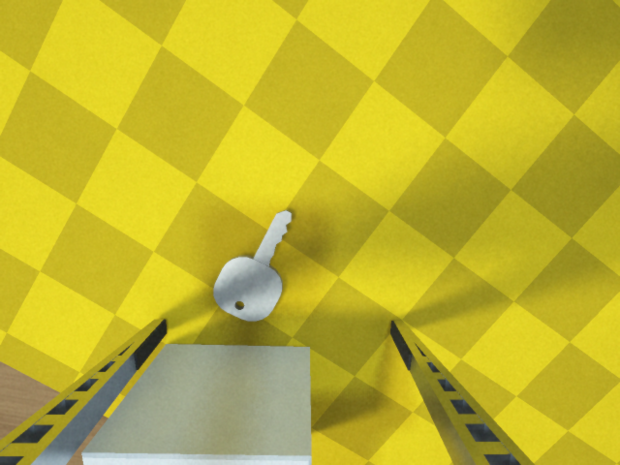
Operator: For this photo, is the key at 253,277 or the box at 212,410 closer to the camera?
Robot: The box
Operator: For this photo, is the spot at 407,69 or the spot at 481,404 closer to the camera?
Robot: The spot at 407,69
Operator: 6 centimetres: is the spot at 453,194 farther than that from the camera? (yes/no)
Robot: Yes
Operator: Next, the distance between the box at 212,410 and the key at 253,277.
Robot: Roughly 4.8 centimetres
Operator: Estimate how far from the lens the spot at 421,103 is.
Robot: Roughly 11.2 centimetres
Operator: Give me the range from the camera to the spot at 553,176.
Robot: Roughly 11.9 centimetres
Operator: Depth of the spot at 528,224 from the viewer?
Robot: Roughly 12.3 centimetres
